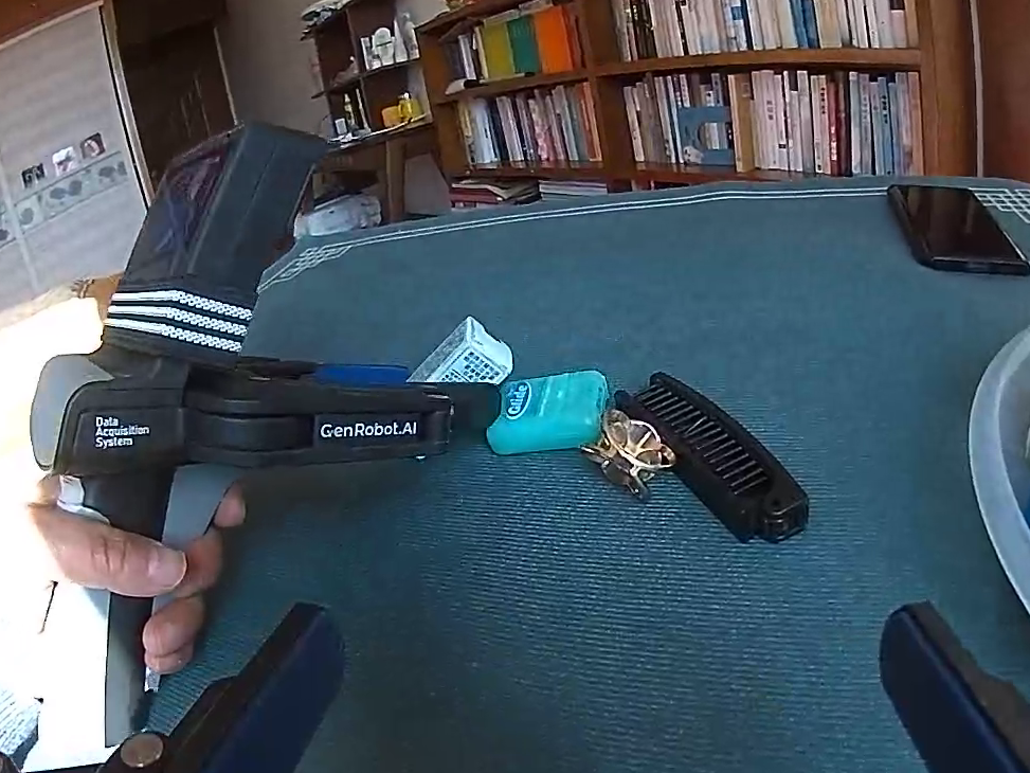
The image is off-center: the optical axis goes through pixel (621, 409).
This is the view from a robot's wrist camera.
1. Tell me the coordinates of the black comb in the camera's frame of reference, where the axes are x right, y down, z forward, in inches.
[1.6, 0.6, 9.0]
2. Output the position of the black phone relative to the camera: x, y, z in inches, axes x right, y down, z forward.
[8.8, -5.0, 14.9]
